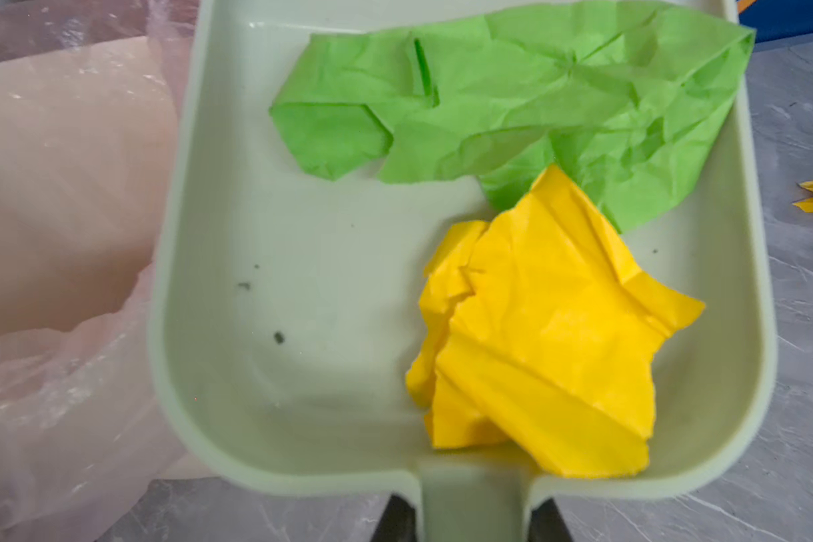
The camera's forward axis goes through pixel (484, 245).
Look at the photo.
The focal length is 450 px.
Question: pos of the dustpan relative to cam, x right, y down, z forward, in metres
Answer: (-0.044, 0.012, 0.110)

